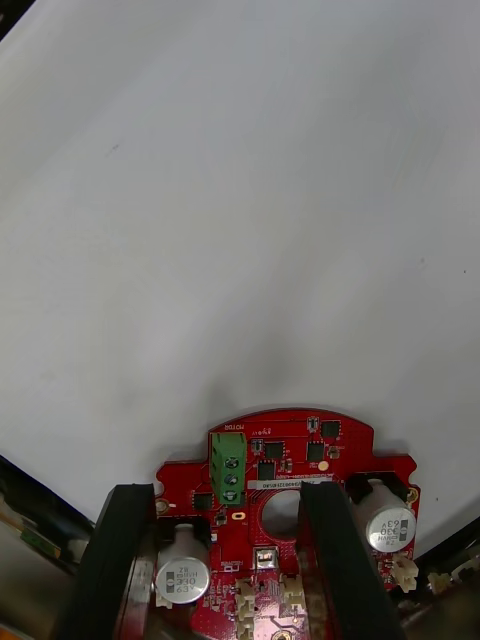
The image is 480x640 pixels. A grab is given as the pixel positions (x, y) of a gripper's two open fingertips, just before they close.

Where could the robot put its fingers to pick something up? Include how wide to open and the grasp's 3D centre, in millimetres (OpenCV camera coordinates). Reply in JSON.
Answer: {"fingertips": [[177, 452], [276, 466]], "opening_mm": 31, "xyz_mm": [-1, 46, 121]}

